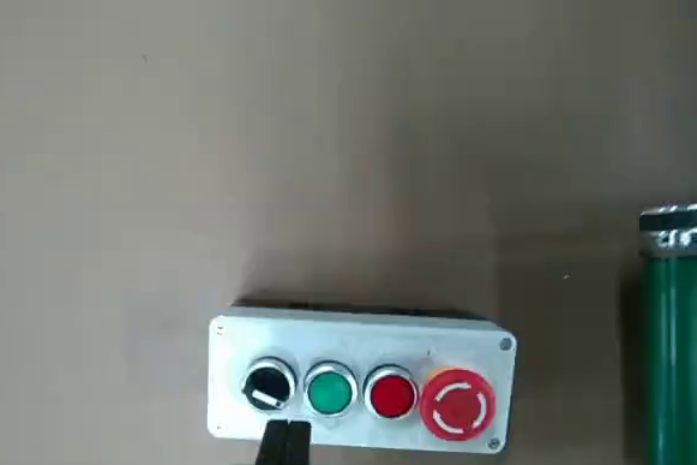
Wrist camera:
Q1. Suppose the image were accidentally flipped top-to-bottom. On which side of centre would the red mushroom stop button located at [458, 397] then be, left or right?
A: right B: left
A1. A

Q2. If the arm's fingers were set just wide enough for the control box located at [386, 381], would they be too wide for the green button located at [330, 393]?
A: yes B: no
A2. A

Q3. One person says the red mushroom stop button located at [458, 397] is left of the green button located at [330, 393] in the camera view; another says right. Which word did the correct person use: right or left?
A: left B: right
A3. B

